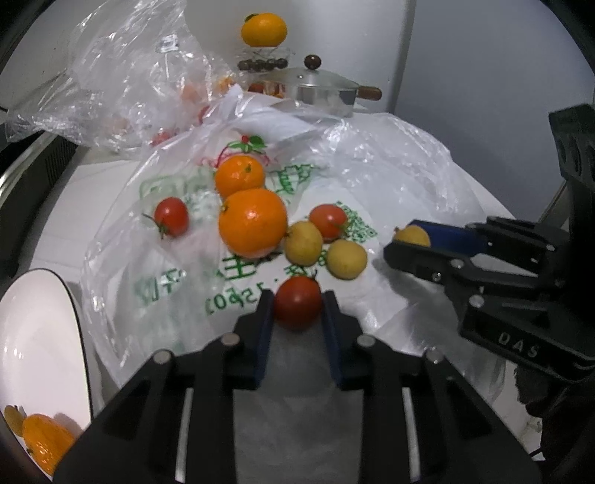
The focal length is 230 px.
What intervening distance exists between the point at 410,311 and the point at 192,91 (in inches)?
13.00

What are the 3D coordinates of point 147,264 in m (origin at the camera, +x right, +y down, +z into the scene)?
(-0.103, 0.016, 0.133)

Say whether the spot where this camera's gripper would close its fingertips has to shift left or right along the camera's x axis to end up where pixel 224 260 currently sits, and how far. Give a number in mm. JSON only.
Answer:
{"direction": "left", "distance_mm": 48}

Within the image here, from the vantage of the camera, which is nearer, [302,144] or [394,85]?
[302,144]

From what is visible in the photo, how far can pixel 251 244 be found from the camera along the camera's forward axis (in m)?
0.129

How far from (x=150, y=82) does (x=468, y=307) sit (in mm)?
348

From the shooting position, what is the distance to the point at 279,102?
0.168 metres

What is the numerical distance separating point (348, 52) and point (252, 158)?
2.126 ft

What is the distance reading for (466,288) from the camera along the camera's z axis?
0.256ft

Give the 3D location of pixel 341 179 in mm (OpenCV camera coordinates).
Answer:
(44, -59, 211)

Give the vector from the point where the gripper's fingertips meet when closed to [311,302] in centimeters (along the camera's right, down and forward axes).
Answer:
(0.8, -0.5, -2.3)

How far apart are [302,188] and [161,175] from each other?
12.2 cm

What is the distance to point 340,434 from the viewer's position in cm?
8.2

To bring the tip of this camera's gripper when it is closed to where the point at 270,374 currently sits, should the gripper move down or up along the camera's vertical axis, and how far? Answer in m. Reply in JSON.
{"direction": "down", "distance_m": 0.034}

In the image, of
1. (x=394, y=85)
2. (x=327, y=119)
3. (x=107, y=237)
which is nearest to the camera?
(x=107, y=237)

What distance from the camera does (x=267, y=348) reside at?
8.9 centimetres

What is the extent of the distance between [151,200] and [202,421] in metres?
0.150

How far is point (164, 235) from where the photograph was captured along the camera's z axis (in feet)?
0.468

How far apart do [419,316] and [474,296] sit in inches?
2.63

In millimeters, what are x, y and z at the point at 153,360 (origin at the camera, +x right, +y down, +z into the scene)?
(-50, 42, 61)

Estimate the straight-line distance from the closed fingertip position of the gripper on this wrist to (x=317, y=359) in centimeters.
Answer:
3.7

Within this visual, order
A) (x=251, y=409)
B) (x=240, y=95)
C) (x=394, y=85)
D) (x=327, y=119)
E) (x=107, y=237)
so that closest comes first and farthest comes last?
(x=251, y=409) → (x=107, y=237) → (x=240, y=95) → (x=327, y=119) → (x=394, y=85)

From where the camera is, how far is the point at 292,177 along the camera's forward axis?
0.692 feet

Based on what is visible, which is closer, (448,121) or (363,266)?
(363,266)

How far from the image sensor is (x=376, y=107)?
725 millimetres

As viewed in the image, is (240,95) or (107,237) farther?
(240,95)

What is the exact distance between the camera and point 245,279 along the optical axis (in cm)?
14.0
